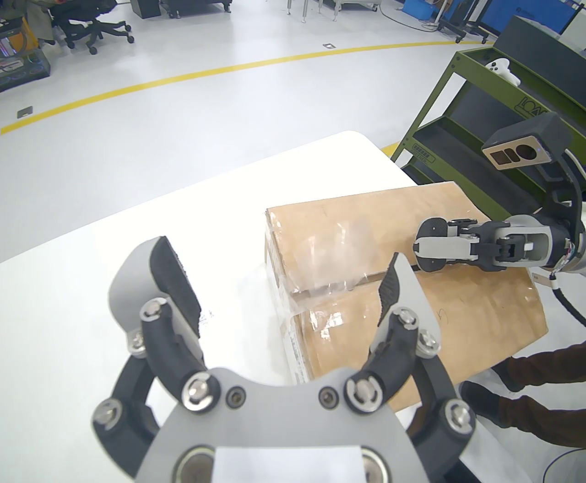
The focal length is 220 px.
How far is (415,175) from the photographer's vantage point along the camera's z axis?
4.190 ft

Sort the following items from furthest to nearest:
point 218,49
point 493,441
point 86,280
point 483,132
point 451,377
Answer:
point 218,49 > point 483,132 > point 493,441 > point 86,280 > point 451,377

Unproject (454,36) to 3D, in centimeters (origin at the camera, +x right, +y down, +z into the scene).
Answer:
(285.0, -349.0, 325.6)

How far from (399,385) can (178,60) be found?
2.710 metres

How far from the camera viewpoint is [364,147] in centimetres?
60.7

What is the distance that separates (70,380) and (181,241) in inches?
10.73

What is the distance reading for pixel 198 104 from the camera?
1.609m

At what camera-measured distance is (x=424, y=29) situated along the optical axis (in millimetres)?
3158

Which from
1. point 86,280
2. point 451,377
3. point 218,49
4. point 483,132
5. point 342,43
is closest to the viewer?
point 451,377

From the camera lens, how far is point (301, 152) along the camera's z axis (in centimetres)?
56.9

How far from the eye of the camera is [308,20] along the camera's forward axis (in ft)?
8.795

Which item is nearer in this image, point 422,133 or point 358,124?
point 422,133

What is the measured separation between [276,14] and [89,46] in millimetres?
2247

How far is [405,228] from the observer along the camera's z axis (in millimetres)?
281

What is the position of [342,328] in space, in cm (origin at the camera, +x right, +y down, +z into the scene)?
(5.8, 8.4, 21.6)

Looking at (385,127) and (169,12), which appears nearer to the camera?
(385,127)

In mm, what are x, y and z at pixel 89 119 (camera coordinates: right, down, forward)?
(-1370, -877, 1425)

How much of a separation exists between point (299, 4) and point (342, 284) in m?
4.457

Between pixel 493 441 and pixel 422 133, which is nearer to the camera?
pixel 493 441

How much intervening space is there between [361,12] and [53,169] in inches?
178.34

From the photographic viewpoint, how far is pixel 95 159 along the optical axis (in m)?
1.262

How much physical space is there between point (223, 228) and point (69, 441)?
40.1 centimetres

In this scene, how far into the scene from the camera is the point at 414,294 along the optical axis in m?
0.096
